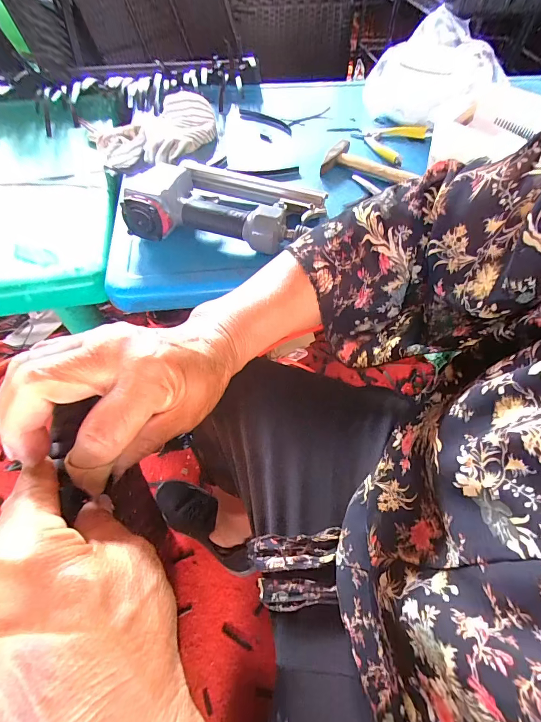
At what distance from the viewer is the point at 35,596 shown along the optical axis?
10.8 centimetres

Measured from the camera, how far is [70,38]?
83.8cm

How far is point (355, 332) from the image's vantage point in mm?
300

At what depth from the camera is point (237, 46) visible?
1.896 meters

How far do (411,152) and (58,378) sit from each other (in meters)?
0.670

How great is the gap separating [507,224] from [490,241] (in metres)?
0.013

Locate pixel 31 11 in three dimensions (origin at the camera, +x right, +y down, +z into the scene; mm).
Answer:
(-531, -777, 771)

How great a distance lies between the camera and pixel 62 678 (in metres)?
0.105

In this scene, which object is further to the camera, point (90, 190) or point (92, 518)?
point (90, 190)

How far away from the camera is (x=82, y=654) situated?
107 mm

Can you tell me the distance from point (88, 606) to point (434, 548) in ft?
0.643

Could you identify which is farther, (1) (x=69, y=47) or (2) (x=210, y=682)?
(1) (x=69, y=47)

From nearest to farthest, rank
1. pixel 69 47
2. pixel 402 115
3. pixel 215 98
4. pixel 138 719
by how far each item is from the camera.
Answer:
pixel 138 719 → pixel 402 115 → pixel 215 98 → pixel 69 47

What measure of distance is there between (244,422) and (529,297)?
277 millimetres

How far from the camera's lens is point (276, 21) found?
197.5 centimetres

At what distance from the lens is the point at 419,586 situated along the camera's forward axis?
0.199m

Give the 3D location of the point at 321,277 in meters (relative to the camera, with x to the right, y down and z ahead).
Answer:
(0.036, -0.058, 0.243)

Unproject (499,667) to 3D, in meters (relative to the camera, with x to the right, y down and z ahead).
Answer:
(0.089, 0.120, 0.135)

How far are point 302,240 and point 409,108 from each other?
569 mm

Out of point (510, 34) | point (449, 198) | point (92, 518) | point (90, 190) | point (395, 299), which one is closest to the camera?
point (92, 518)

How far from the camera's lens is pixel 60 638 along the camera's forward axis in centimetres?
10.7

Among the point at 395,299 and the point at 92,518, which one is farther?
the point at 395,299

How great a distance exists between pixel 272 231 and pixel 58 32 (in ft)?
2.894
